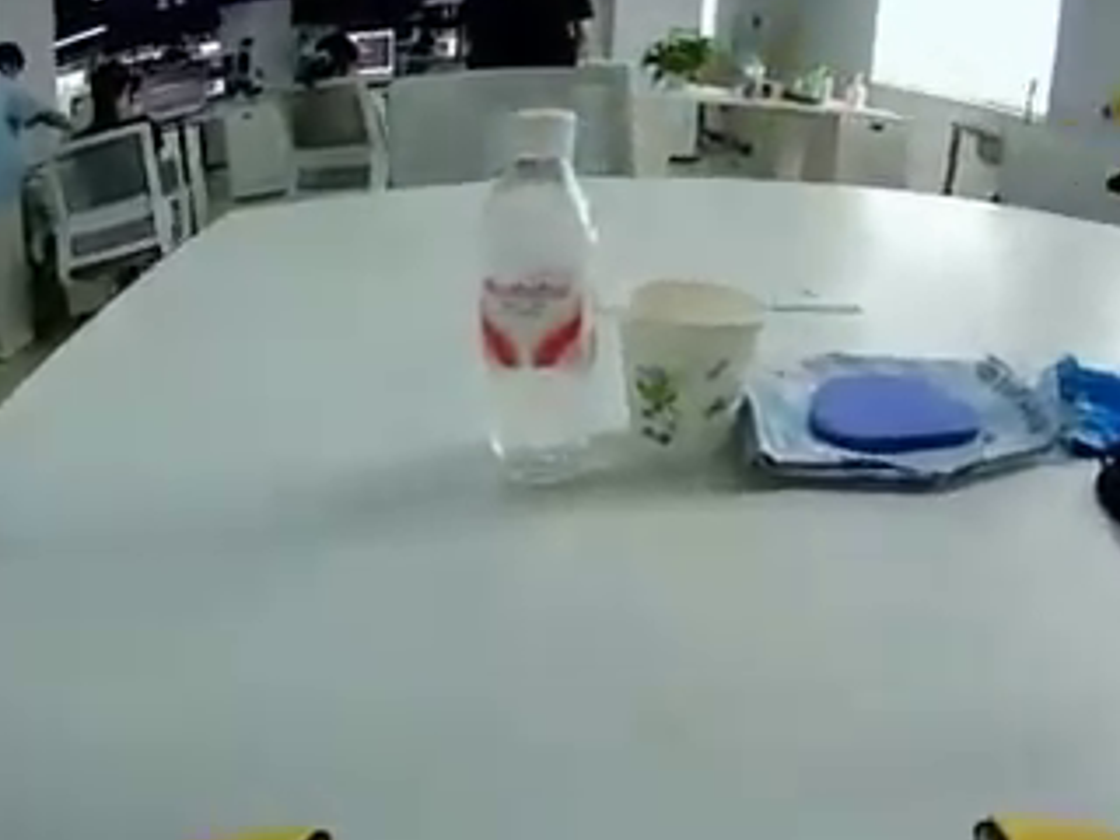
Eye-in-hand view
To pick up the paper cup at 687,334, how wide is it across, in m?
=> 0.060
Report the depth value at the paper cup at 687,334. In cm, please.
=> 33.4
